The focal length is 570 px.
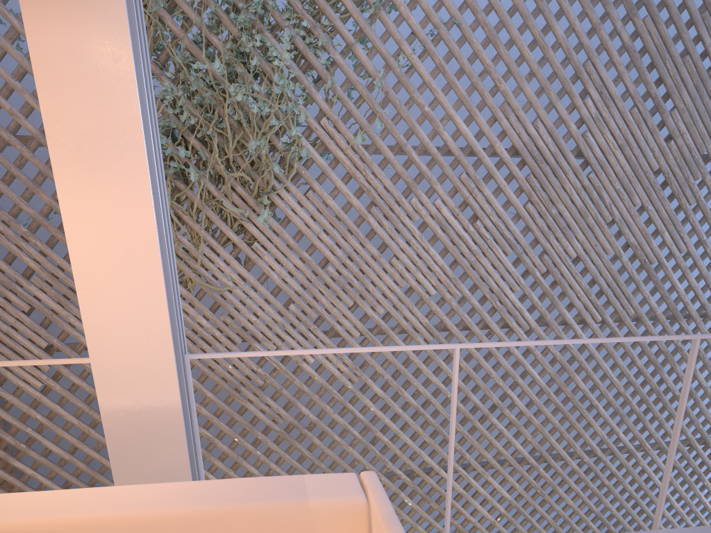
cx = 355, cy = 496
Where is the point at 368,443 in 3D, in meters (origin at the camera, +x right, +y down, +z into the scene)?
(0.07, -0.27, 2.94)

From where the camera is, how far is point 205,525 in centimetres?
79

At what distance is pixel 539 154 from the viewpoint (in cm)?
261

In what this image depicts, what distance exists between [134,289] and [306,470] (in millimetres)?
1936

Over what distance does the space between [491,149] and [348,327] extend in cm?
103

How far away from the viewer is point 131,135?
91 centimetres

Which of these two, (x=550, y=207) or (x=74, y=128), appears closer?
(x=74, y=128)

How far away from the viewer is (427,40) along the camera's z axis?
2.32m

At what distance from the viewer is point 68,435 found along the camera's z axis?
2.56 m

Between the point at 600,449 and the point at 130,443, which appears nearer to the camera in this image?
the point at 130,443

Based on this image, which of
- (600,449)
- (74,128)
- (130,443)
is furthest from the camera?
(600,449)

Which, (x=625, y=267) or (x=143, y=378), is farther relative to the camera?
(x=625, y=267)

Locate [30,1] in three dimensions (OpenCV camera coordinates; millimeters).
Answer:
(-472, -718, 829)

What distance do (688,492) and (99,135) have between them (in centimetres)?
384

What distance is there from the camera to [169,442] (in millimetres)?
1111

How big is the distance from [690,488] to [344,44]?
3.46 meters

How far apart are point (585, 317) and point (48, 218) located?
2570mm

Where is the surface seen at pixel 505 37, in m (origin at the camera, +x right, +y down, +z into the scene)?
(0.91, -2.78, 3.46)

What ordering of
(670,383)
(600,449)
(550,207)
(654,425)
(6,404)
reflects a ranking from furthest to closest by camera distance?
(654,425) > (600,449) > (670,383) > (550,207) > (6,404)

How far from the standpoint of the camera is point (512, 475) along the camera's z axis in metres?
3.31

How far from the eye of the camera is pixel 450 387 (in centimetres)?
428

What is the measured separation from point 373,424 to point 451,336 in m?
0.59

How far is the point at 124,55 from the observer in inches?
34.2
